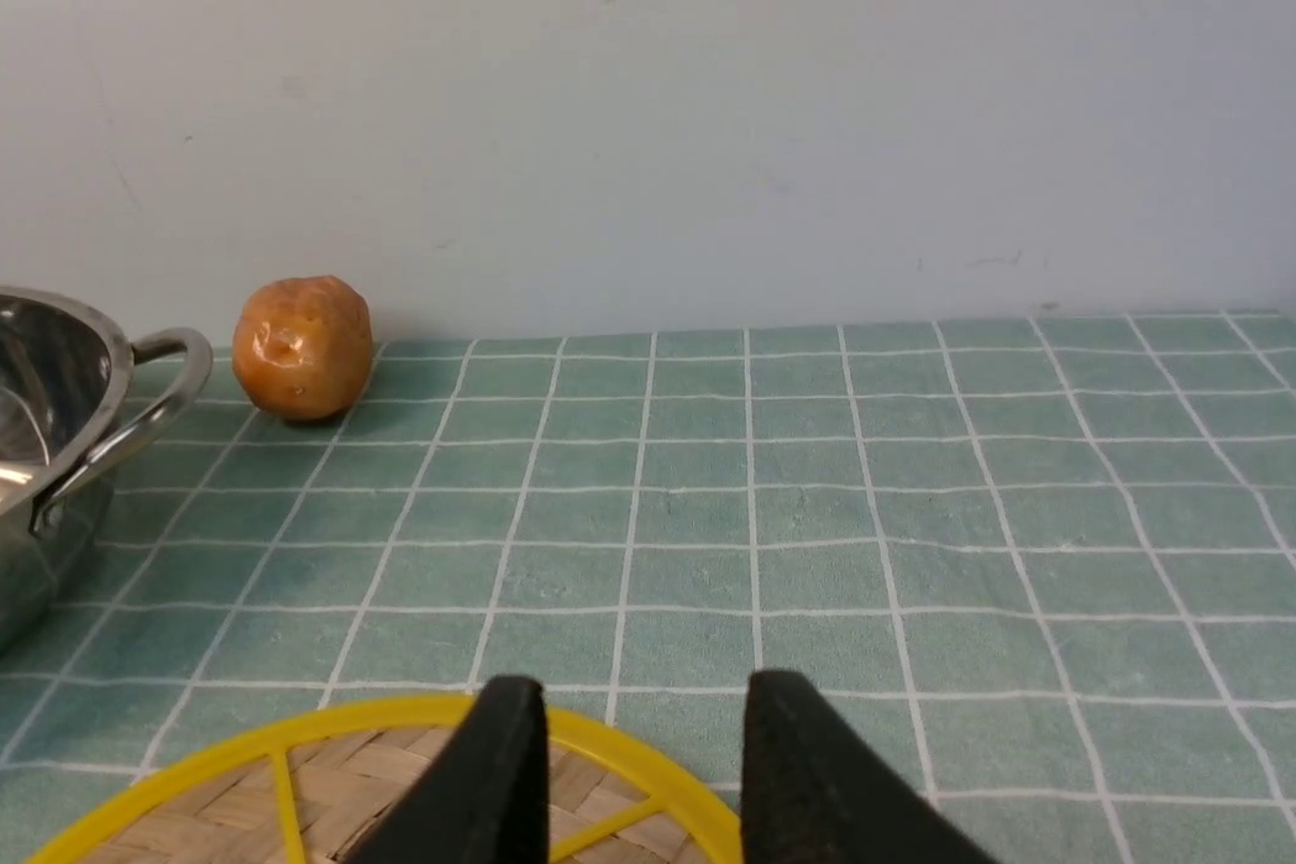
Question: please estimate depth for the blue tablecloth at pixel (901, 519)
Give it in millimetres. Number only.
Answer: 402

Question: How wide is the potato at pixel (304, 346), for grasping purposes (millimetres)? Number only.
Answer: 61

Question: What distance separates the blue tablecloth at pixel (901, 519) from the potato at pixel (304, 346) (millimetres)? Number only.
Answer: 255

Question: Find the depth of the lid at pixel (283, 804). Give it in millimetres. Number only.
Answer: 294

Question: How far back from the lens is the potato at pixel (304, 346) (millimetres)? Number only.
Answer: 476

